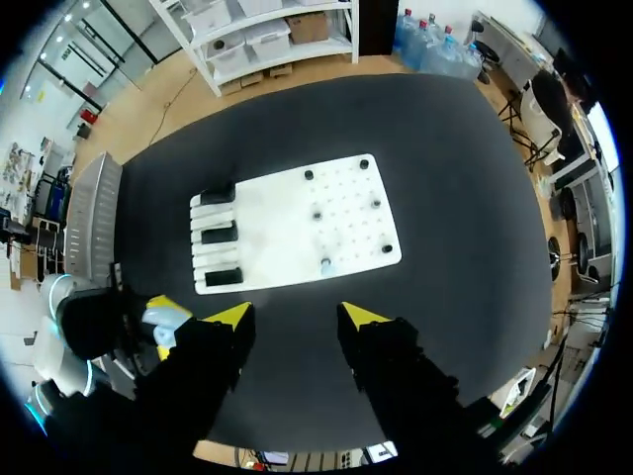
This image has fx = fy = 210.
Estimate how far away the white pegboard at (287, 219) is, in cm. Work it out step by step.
Physical span ~ 15.5 cm
Edges: (278, 173), (300, 282)
Span in the image = sqrt((300 - 278)**2 + (282 - 173)**2) = 111 px
Distance = focal length * physical span / span in the image = 210 * 15.5 / 111 = 29.3 cm
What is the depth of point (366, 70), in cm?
119.5
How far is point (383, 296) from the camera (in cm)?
25.1
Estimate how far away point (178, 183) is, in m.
0.33
